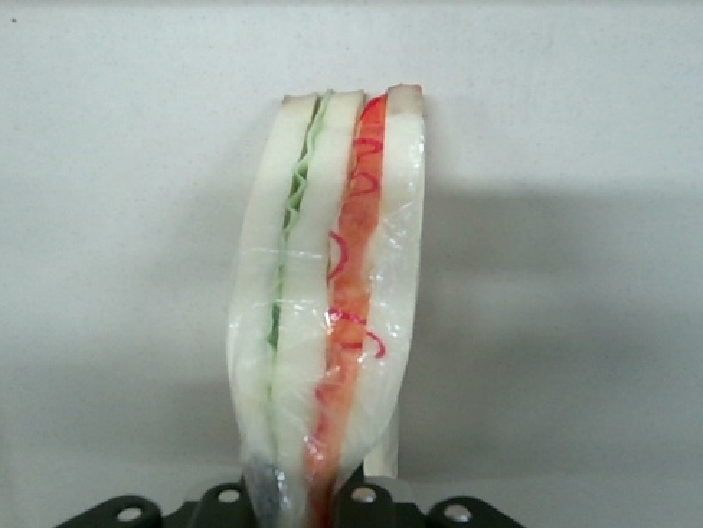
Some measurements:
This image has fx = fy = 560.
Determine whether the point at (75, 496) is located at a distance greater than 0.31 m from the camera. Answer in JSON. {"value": false}
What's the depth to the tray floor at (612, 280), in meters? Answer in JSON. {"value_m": 0.206}
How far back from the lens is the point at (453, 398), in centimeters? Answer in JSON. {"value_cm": 22.2}
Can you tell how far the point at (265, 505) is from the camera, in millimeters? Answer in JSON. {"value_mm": 119}
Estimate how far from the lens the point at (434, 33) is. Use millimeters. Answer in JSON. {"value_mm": 185}
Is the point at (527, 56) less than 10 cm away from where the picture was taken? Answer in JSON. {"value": false}
